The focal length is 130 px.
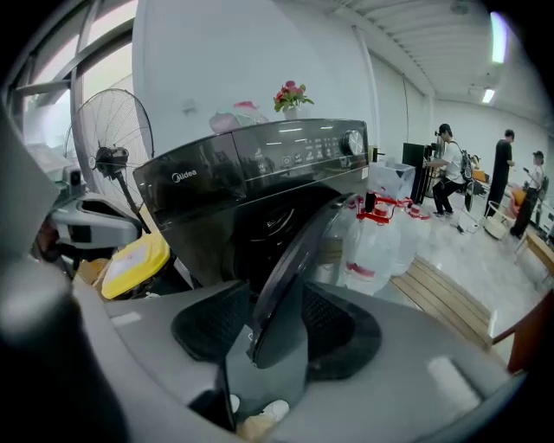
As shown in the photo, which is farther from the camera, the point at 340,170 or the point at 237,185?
the point at 340,170

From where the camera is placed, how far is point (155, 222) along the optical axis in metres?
0.21

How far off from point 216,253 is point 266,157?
0.767ft

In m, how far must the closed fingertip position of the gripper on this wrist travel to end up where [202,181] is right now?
0.20

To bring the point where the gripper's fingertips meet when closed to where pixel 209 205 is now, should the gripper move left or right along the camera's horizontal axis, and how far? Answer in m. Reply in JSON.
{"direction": "left", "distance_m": 0.117}

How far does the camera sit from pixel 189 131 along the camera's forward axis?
69.0cm

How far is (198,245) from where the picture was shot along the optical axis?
0.847 feet

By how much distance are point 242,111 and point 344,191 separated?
0.36 metres

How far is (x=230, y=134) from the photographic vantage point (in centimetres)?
19.2

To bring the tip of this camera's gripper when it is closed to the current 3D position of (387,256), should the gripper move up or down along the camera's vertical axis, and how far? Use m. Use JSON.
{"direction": "down", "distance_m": 0.113}

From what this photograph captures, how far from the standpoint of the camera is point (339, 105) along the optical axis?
0.94 metres

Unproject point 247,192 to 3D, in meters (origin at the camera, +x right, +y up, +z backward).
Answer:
(-0.054, 0.048, -0.240)

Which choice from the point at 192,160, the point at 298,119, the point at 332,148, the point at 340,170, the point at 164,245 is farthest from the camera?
the point at 164,245

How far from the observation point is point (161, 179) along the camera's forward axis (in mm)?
182

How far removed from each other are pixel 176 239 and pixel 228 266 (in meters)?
0.14

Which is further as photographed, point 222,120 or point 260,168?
point 222,120

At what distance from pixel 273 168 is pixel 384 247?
54.0 centimetres

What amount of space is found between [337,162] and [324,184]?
0.07m

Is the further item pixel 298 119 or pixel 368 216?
pixel 368 216

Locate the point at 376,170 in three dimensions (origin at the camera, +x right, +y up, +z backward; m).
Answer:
(1.055, 0.500, -1.118)

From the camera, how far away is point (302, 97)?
31.2cm

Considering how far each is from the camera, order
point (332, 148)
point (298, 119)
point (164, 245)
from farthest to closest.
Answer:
point (164, 245) → point (332, 148) → point (298, 119)

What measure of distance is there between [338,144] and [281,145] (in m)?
0.15

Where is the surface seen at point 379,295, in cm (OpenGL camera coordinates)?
(60.9, -45.8, -57.9)

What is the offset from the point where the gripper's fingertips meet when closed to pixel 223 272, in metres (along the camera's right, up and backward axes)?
(-0.131, -0.091, -0.211)

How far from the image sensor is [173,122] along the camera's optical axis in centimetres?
61.8

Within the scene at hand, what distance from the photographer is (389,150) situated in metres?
1.62
